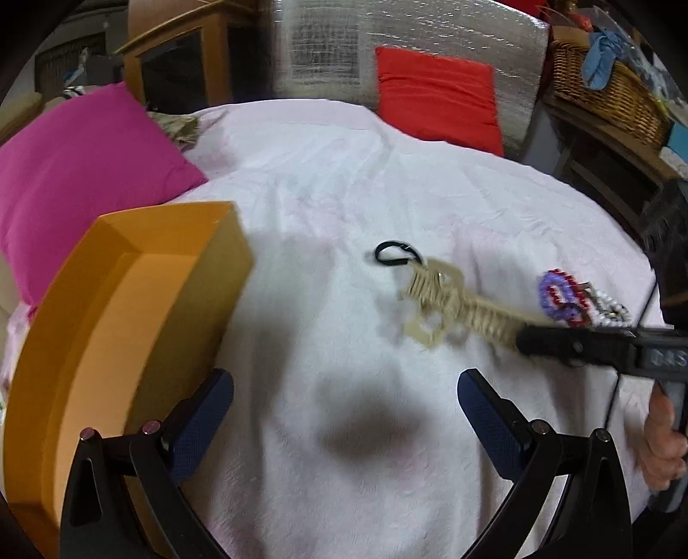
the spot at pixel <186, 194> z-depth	35 cm.
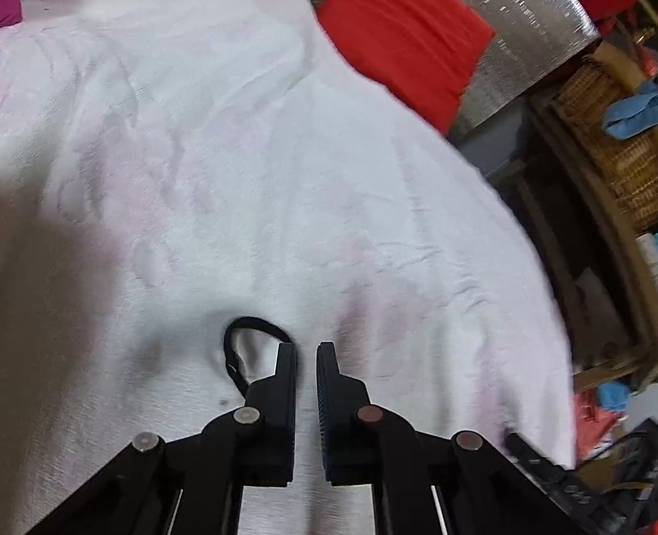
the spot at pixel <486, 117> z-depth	86 cm.
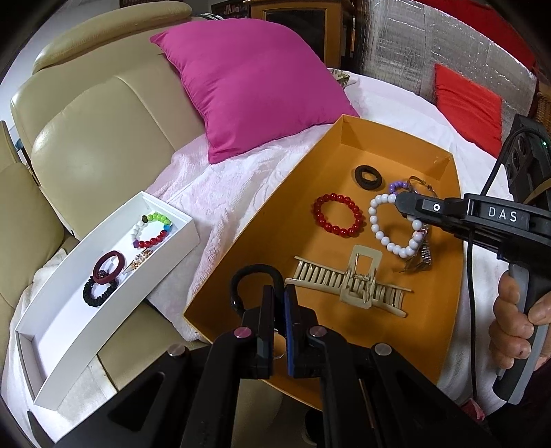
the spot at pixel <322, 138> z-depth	25 cm.
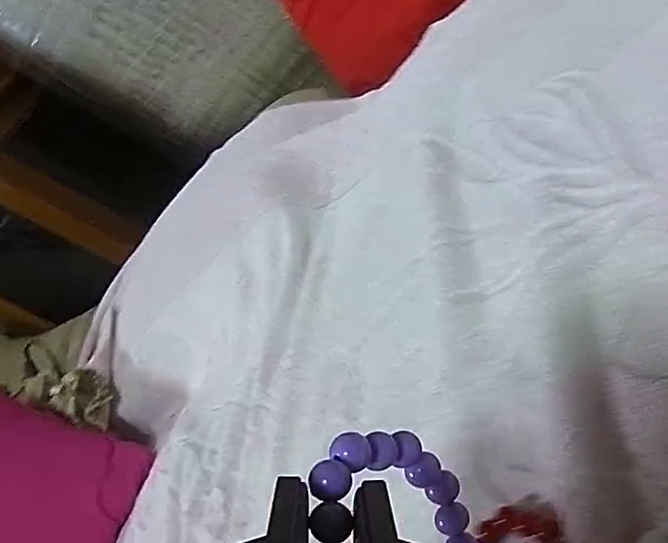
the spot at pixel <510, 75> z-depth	37 cm.
